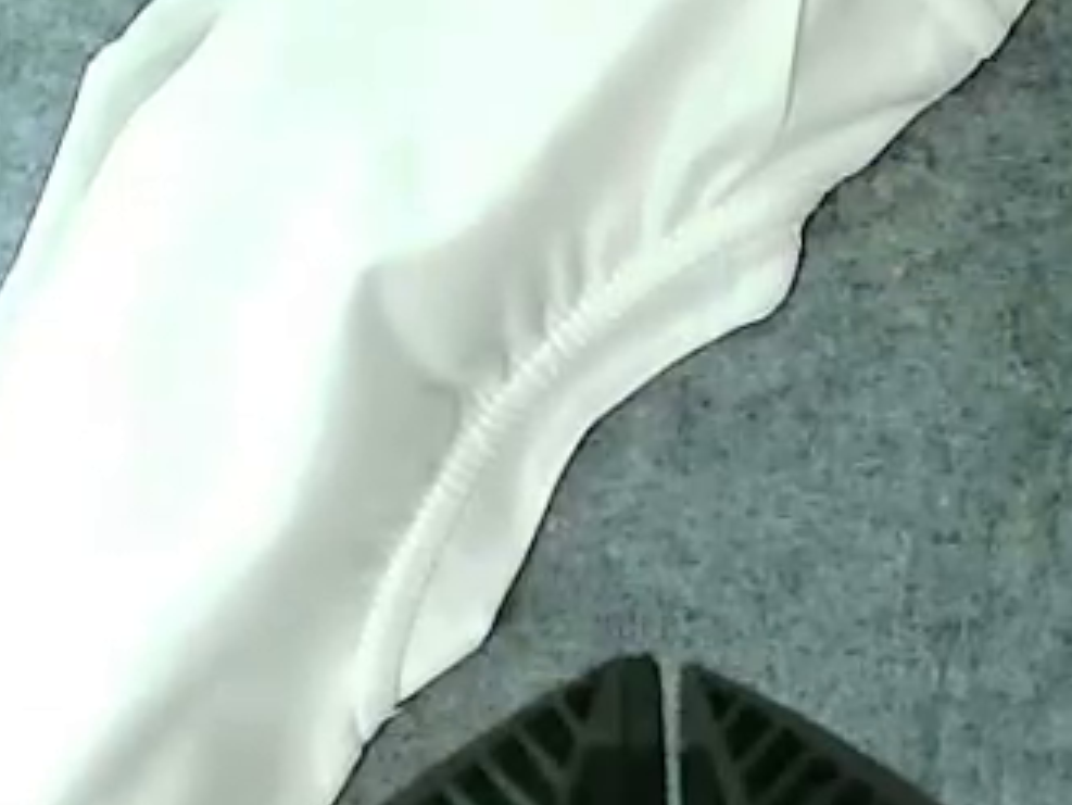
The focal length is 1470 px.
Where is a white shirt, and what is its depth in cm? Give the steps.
Pixel: (428, 294)
Edge pixels: (132, 24), (594, 422)
Size in the image = √((594 − 132)² + (422 − 24)²) = 610 px
True size ≈ 11.9 cm
Depth = focal length × true size ÷ size in the image = 1470 × 11.9 ÷ 610 = 28.7 cm
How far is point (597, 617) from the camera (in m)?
0.310
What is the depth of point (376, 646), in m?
0.306
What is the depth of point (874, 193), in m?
0.306
